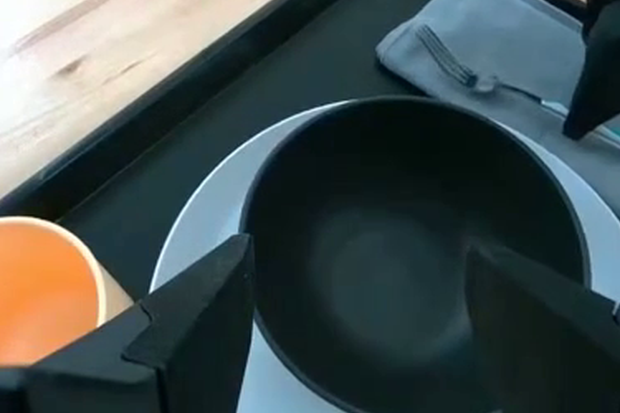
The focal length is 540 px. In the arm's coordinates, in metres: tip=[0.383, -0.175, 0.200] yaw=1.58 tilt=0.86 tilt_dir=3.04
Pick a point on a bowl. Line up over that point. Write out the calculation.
Bowl: pixel (407, 243)
Where the gripper would land: (297, 360)
Gap right in the image ≈ 0.068 m
Gap up in the image ≈ 0.072 m
Image right, in the arm's axes = (cos(yaw), sin(yaw)) = (cos(1.58), sin(1.58)) = (-0.009, 1.000)
Image up, in the arm's axes = (-sin(yaw), cos(yaw)) = (-1.000, -0.009)
Move = gap right × image right + gap up × image up = 0.068 × (-0.009, 1.000) + 0.072 × (-1.000, -0.009) = (-0.073, 0.067) m
Goal = tip + move = (0.383, -0.175) + (-0.073, 0.067) = (0.310, -0.108) m
Length of the move = √((-0.073)² + 0.067²) = 0.099 m
Lined up to begin with (within 0.02 m)? 0.099 ≥ 0.02, so no
